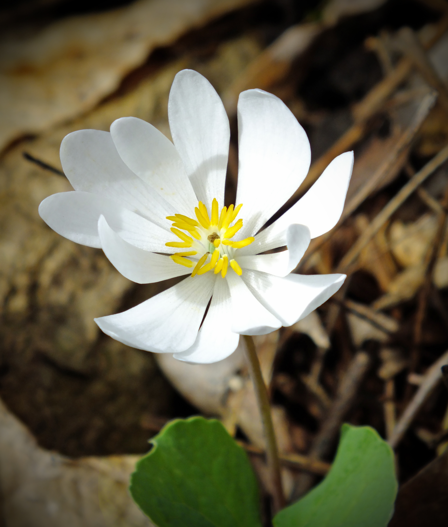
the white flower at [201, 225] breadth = 4.5 cm
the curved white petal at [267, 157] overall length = 2.1 cm
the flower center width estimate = 1.3 cm
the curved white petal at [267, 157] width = 1.0 cm
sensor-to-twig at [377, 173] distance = 12.4 cm
